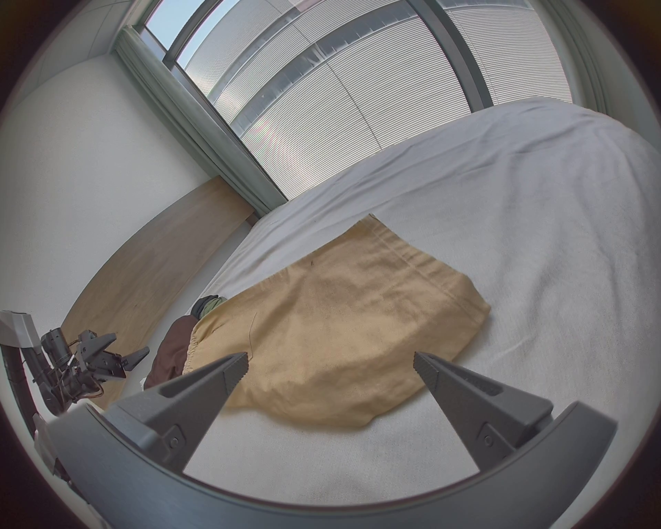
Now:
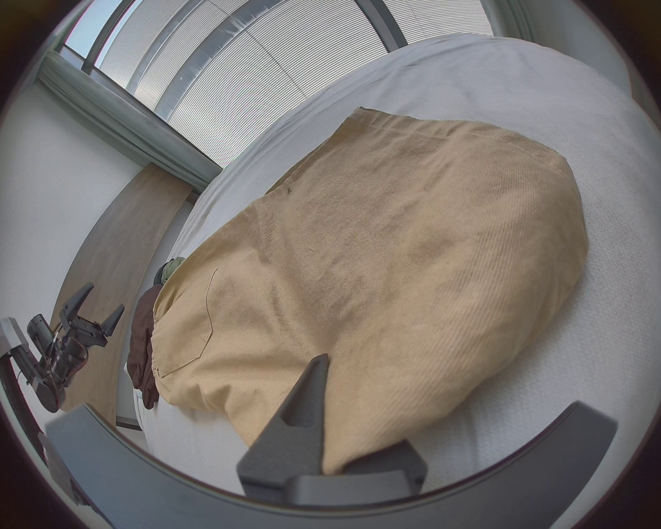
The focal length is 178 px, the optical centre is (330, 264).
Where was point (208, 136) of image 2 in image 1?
[278, 164]
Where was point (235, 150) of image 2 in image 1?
[301, 184]
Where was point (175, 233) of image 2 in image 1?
[227, 251]
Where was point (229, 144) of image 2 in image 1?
[297, 175]
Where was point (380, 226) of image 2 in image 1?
moved
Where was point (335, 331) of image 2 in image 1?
moved
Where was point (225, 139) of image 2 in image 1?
[294, 171]
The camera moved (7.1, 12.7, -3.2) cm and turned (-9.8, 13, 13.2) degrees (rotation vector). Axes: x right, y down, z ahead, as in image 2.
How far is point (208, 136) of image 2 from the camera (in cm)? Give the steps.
Same point in image 1: (278, 164)
Lens distortion: too large to triangulate
Estimated depth ~ 88.3 cm
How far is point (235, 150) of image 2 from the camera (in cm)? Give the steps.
Same point in image 1: (301, 184)
Lens distortion: too large to triangulate
Estimated depth ~ 101.0 cm
